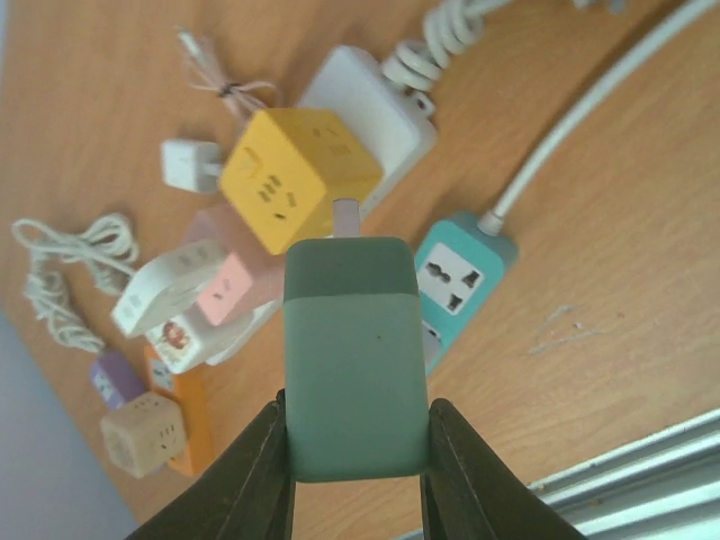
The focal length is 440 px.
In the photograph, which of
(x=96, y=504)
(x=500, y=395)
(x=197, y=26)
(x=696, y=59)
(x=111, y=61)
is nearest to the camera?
(x=696, y=59)

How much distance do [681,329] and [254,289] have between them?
24.1cm

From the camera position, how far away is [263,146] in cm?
23.2

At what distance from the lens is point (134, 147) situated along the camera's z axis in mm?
439

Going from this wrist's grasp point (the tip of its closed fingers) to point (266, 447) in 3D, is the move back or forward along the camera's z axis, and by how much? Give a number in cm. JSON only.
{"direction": "back", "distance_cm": 2.5}

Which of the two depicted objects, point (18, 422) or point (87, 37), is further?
point (18, 422)

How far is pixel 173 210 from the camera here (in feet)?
1.420

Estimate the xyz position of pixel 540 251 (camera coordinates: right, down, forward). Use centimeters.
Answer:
(10.7, -0.9, 25.8)

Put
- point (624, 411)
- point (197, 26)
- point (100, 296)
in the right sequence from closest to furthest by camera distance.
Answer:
point (624, 411)
point (197, 26)
point (100, 296)

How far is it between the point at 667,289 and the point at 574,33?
14.0cm

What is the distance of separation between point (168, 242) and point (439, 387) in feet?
1.004

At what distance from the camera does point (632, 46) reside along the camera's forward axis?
0.210m

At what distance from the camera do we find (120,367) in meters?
0.557

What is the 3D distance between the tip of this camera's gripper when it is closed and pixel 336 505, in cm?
37.7

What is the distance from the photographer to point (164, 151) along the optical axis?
14.76 inches

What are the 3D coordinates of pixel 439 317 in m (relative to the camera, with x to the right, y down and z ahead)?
(0.050, 0.031, 0.271)

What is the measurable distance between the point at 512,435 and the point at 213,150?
319 mm

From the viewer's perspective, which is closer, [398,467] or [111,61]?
[398,467]

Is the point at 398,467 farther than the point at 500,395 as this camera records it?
No

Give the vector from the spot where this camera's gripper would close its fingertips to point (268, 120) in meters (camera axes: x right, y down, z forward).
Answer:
(-0.046, -0.108, 0.130)

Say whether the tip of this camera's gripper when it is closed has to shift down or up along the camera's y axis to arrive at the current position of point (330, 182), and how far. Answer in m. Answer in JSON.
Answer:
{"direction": "up", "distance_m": 0.076}

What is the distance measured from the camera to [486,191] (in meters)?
0.265

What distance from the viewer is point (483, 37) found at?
24.3cm

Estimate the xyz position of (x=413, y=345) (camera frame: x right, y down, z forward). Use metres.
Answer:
(0.011, 0.016, 0.087)

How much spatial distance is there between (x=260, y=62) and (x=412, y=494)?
1.187 feet

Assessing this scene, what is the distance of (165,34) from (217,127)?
9.4cm

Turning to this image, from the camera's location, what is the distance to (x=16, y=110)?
1.806 ft
